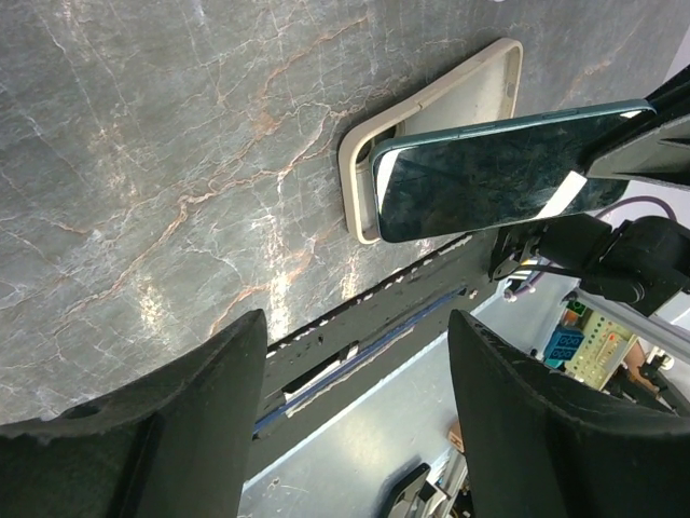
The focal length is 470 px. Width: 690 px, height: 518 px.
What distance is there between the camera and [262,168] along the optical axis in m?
0.208

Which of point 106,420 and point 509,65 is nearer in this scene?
point 106,420

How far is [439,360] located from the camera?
0.502m

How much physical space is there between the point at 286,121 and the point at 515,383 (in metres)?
0.156

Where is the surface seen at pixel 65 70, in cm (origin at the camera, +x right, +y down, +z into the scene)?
(-8.2, -5.5, 13.9)

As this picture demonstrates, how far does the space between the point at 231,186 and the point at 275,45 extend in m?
0.059

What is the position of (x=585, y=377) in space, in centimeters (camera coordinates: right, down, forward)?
(50.3, 24.7, 94.7)

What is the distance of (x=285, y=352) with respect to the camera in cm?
29.2

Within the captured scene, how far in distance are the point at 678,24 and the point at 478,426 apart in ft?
2.053

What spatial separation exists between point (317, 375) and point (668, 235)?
1.153ft

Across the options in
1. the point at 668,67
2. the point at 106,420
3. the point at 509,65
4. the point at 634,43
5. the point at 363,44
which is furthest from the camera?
the point at 668,67

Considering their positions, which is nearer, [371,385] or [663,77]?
[371,385]

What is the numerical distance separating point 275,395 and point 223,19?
22.5 centimetres

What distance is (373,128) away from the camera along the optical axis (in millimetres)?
231

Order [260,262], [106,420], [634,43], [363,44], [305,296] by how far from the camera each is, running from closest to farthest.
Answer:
[106,420] < [363,44] < [260,262] < [305,296] < [634,43]

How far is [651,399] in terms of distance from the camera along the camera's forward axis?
1.277 m

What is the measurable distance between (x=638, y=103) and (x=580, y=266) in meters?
0.271

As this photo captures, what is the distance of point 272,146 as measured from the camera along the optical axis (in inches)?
8.10

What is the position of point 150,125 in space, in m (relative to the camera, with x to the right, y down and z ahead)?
(-0.068, -0.046, 0.164)

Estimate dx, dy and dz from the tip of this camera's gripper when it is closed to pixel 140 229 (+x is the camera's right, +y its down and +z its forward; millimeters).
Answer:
(-83, -30, 33)

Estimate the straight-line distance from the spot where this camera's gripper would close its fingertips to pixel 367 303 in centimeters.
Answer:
18.6

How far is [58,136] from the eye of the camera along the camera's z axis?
147mm

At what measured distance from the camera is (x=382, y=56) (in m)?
0.224

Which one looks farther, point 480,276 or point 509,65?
point 480,276

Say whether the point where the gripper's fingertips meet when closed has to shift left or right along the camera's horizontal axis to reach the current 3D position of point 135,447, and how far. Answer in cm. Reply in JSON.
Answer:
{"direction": "left", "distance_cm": 3.2}

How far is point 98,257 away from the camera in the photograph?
0.176m

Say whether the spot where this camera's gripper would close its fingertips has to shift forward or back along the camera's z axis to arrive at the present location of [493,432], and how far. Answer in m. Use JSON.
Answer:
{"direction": "back", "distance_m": 0.054}
